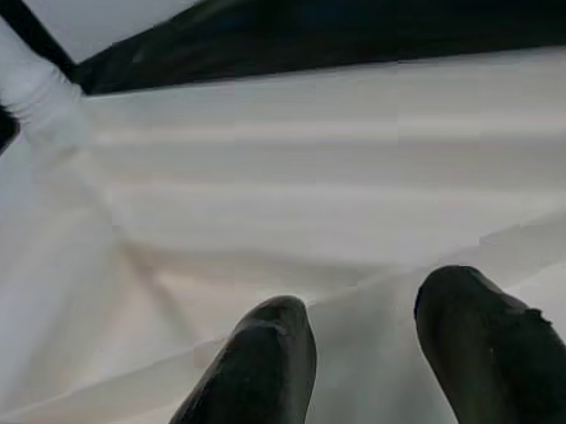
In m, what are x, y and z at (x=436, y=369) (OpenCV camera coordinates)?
(0.027, 0.028, 0.090)

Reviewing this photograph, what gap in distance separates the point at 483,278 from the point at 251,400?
5.1cm

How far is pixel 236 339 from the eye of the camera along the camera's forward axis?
0.258 feet

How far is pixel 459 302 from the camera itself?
8.2 cm

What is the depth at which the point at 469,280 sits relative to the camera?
90 mm

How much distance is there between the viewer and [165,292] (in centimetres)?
27.0

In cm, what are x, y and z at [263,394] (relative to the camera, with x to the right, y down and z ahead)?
(-0.2, 2.3, 6.5)

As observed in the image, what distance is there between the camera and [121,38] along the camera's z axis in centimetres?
48.0

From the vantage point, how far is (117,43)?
0.475 meters

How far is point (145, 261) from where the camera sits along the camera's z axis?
0.931 feet

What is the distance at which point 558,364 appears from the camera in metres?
0.062

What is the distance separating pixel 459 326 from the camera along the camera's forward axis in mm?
79

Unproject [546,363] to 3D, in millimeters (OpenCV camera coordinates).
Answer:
(33, 19, 62)
